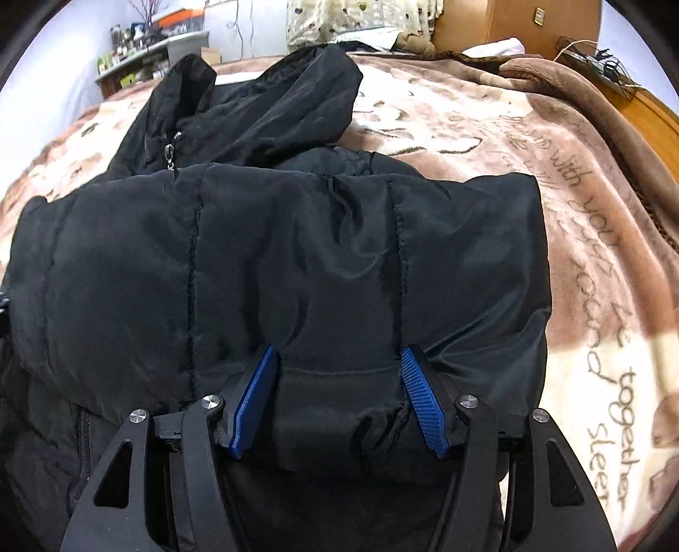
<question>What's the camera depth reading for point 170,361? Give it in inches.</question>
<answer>3.6</answer>
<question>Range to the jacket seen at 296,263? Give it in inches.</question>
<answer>4.4</answer>
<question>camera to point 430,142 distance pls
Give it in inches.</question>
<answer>10.3</answer>
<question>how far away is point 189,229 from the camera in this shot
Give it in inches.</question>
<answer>4.1</answer>
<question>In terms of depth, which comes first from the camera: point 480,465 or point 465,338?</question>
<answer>point 480,465</answer>
